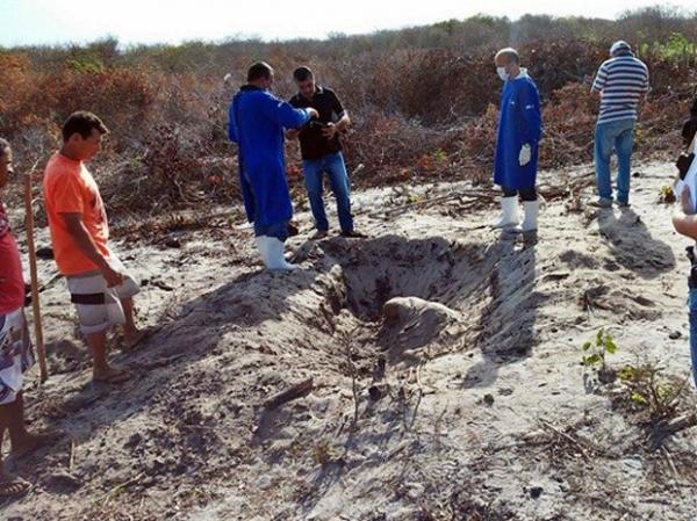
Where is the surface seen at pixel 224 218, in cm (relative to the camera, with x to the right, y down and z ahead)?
(-148, -50, 869)

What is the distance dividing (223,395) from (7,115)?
14218 mm

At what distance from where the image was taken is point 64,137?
4230mm

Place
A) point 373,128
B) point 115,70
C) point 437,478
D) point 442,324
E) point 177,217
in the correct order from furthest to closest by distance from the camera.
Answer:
1. point 115,70
2. point 373,128
3. point 177,217
4. point 442,324
5. point 437,478

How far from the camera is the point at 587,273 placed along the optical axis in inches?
205

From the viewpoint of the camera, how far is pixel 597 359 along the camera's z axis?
12.5 ft

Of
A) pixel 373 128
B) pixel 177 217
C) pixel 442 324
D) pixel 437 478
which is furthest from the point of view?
pixel 373 128

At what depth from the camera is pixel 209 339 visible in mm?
4973

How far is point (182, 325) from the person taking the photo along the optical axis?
5.30 m

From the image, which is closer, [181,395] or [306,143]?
[181,395]

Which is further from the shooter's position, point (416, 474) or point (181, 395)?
point (181, 395)

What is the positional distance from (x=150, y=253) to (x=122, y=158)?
5260 millimetres

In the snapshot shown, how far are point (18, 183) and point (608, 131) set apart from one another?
9459 mm

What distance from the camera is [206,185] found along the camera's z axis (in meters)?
10.4

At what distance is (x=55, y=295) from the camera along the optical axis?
6250 mm

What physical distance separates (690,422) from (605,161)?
4.25 m

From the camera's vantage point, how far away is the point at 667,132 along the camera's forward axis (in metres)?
10.7

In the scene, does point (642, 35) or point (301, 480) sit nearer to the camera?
point (301, 480)

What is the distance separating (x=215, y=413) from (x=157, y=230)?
4.41m

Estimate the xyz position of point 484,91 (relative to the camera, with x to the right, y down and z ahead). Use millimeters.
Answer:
(2899, -3602, 15461)

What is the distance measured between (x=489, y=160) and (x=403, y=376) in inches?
256

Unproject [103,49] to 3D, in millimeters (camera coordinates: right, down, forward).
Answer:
(-8545, -7388, 25438)

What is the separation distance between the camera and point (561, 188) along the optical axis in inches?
319
